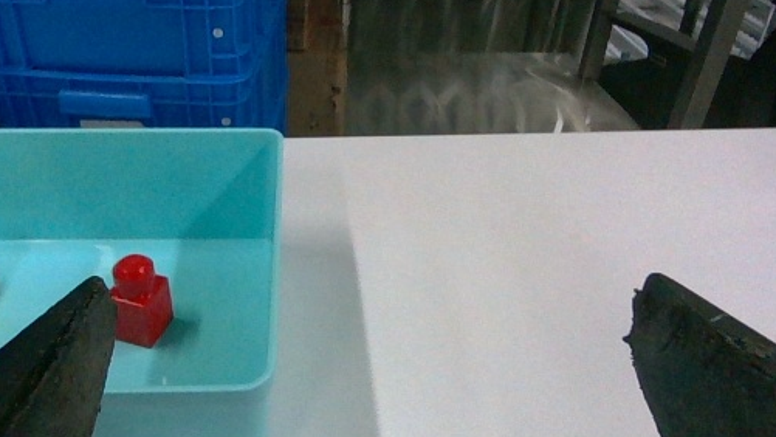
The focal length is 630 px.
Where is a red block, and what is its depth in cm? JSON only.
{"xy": [141, 298], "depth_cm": 39.2}
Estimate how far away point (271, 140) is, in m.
0.468
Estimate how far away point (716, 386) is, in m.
0.081
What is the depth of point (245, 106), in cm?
71.3
